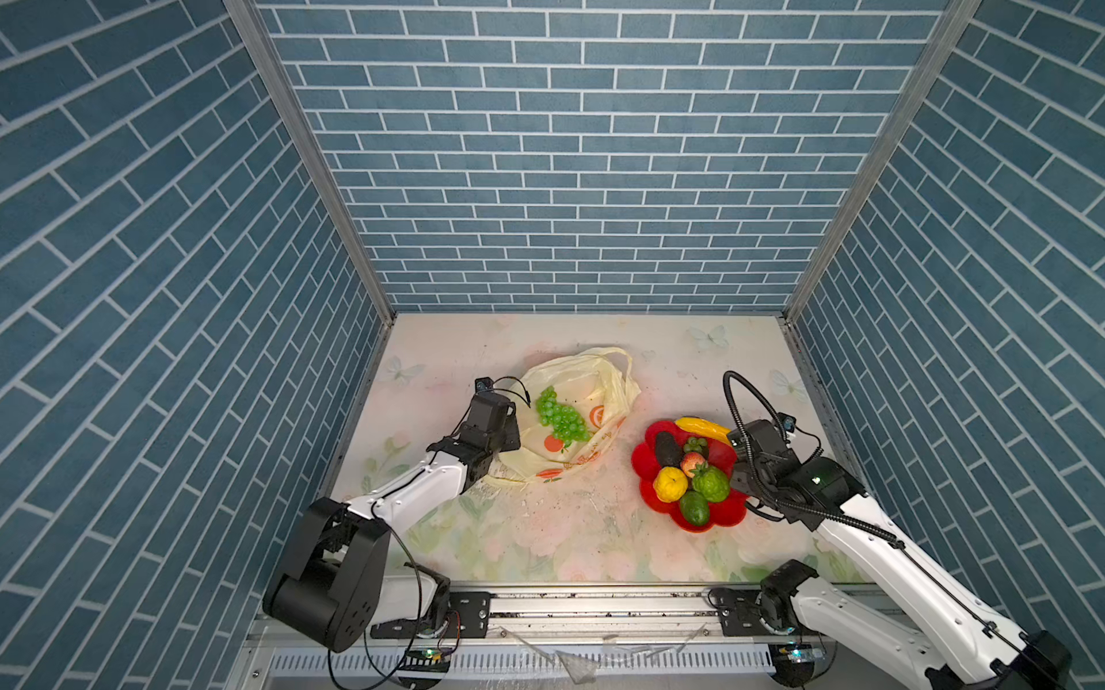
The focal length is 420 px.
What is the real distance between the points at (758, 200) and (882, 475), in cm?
67.4
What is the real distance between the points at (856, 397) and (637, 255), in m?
0.628
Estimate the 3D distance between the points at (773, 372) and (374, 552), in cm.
101.0
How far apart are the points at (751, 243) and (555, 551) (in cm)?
87.6
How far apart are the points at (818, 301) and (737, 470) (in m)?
0.685
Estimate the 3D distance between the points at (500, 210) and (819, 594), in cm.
95.9
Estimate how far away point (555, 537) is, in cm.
84.3
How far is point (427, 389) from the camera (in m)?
1.068
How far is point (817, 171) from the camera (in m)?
0.948
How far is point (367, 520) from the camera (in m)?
0.455
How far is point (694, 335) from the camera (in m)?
1.194
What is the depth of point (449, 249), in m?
1.096
